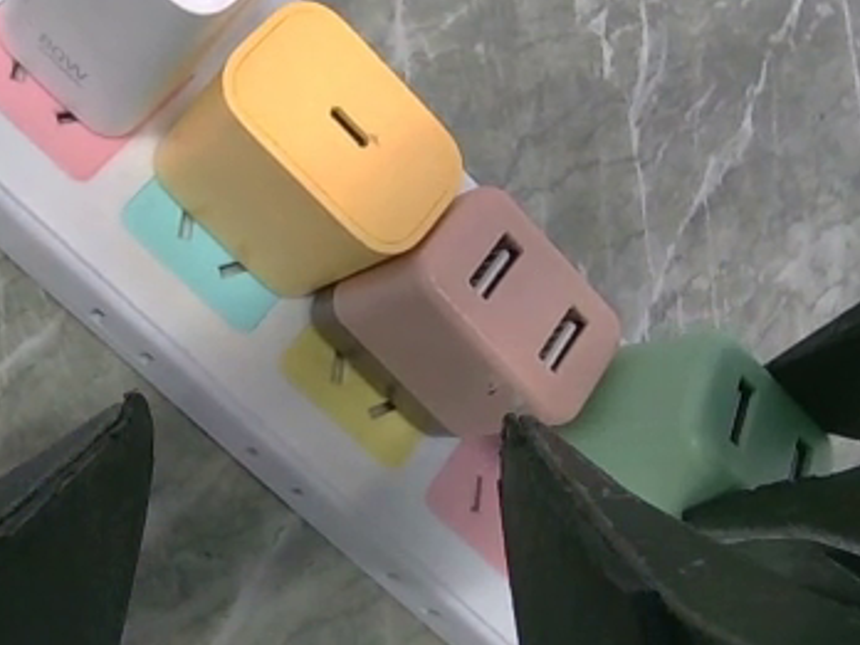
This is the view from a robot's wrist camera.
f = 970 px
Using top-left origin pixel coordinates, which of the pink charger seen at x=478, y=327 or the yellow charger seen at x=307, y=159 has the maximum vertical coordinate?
the pink charger

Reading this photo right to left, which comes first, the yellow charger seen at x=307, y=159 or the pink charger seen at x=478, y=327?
the pink charger

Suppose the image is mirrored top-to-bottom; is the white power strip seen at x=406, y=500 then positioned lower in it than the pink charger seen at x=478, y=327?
no

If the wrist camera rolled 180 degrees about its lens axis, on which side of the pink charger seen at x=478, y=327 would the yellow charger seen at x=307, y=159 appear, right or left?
right

